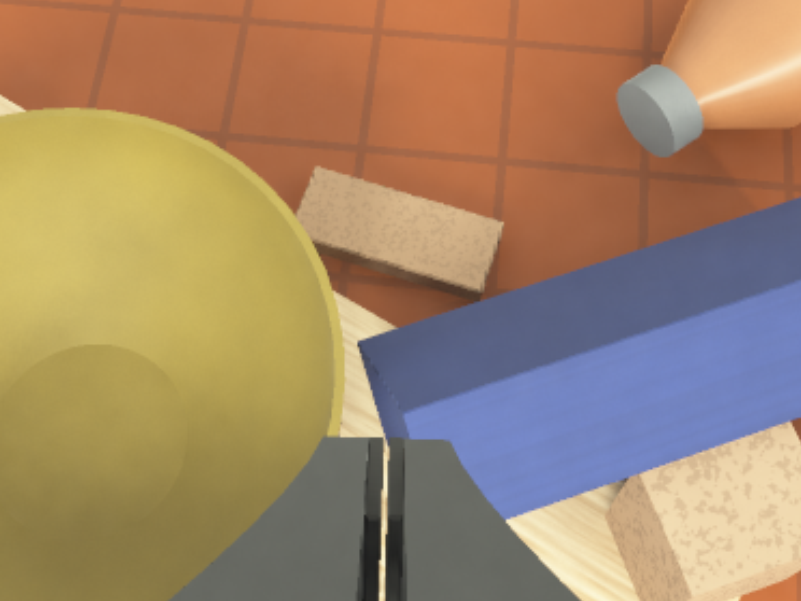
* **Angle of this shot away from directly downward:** 22°
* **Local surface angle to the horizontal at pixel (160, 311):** 34°
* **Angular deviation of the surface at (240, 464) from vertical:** 53°
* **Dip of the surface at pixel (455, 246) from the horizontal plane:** 0°
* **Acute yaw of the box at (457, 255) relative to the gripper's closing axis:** 17°
